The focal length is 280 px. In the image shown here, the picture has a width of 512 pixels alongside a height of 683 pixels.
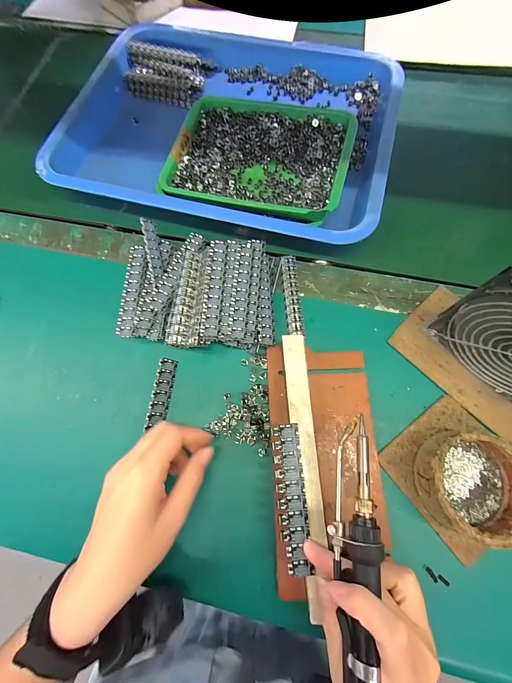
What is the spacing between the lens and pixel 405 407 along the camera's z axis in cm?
28.8

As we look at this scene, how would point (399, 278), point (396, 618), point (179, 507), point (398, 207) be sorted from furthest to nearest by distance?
point (398, 207), point (399, 278), point (179, 507), point (396, 618)

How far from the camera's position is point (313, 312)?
0.320 m

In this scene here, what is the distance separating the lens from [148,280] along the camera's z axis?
0.310 m

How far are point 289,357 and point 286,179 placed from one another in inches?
8.94

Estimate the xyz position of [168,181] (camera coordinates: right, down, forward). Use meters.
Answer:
(-0.107, -0.196, 0.347)

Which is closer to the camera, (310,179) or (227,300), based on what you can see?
(227,300)

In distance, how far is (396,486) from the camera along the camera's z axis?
26.5 centimetres

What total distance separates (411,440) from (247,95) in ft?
1.743

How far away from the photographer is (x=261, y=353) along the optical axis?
0.304 m

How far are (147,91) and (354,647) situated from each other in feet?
2.204

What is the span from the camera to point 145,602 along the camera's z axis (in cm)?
21.9

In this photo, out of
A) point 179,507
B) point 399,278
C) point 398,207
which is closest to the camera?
point 179,507

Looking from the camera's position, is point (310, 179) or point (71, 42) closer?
point (310, 179)

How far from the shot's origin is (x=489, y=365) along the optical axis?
0.266 meters

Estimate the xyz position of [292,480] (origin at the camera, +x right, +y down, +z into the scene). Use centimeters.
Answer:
(3.0, 11.3, 23.2)

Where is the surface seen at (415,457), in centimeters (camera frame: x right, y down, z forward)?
(15.0, 10.9, 26.6)

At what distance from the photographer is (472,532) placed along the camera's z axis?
21.8 cm

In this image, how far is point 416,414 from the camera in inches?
11.18

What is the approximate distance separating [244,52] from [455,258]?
0.454 metres

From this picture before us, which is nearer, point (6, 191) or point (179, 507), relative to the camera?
point (179, 507)

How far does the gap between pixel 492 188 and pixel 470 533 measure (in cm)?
40.6

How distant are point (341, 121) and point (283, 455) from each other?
0.401 metres
